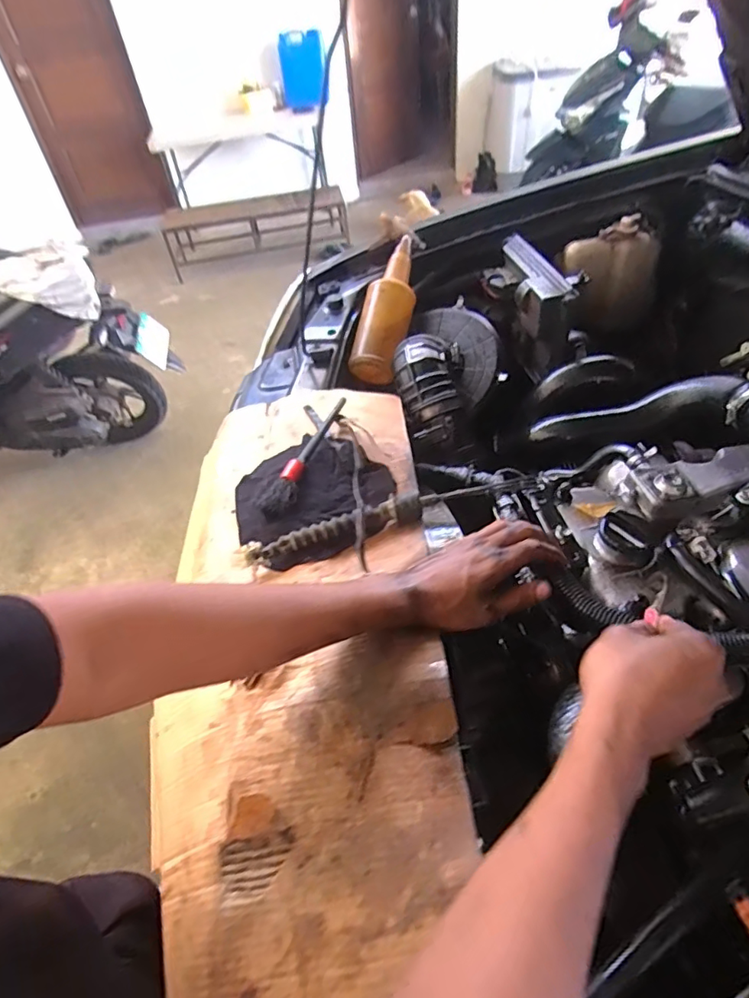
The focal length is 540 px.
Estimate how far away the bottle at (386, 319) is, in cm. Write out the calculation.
Endpoints: (408, 234), (368, 384)
Physical size ≈ 27.0 cm
Apparent size = sqrt((408 - 368)^2 + (384 - 234)^2) = 155 px
Depth = focal length * physical size / apparent size = 540 * 27.0 / 155 = 94.1 cm
